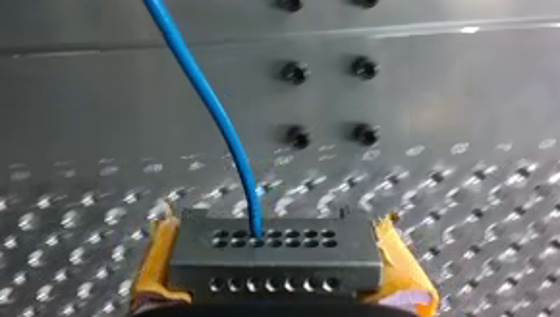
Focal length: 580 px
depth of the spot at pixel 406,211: 27.7 centimeters
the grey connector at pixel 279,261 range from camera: 11.6 centimeters
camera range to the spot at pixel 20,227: 27.1 centimeters
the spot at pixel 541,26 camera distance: 24.7 centimeters
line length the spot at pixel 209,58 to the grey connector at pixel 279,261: 14.6 centimeters
